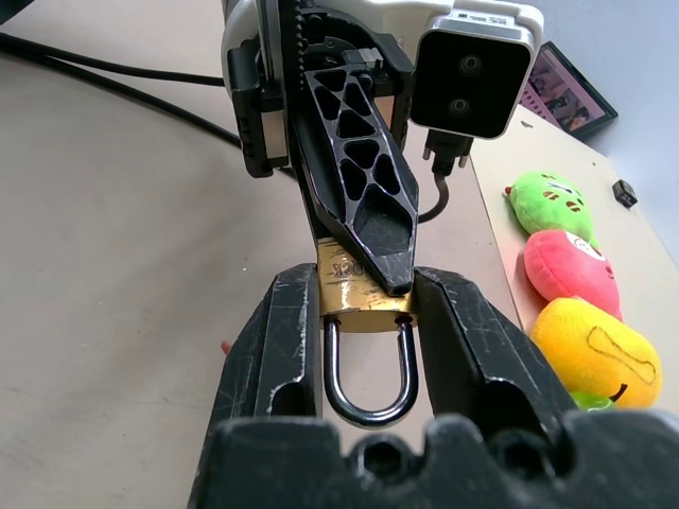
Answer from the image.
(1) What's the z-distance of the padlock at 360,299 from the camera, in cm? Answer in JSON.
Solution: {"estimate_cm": 10.3}
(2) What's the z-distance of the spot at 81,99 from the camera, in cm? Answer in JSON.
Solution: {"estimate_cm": 23.9}
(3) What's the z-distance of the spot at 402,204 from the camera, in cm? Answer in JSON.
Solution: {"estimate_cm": 11.0}
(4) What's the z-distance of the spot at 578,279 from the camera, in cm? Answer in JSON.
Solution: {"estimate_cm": 32.3}
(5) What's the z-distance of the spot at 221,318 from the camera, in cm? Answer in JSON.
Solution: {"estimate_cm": 20.6}
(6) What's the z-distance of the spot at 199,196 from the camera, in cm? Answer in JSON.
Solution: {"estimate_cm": 24.2}
